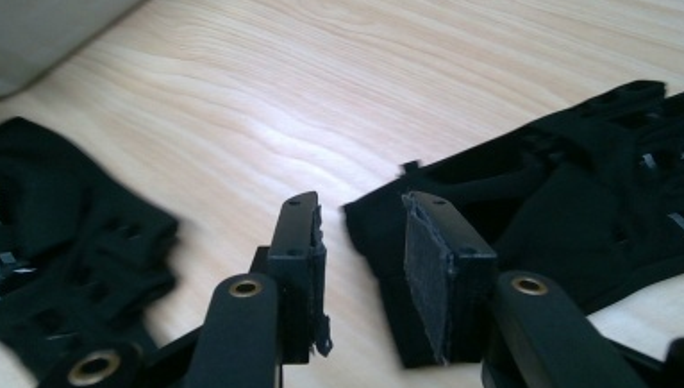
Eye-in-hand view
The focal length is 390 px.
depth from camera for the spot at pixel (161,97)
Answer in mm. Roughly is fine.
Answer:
273
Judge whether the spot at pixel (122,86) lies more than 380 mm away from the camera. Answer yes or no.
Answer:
No.
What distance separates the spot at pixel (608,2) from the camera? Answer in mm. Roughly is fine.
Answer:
272
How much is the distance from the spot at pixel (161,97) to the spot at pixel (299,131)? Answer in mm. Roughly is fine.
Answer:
110
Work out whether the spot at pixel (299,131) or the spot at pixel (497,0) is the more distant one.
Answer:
spot at pixel (497,0)
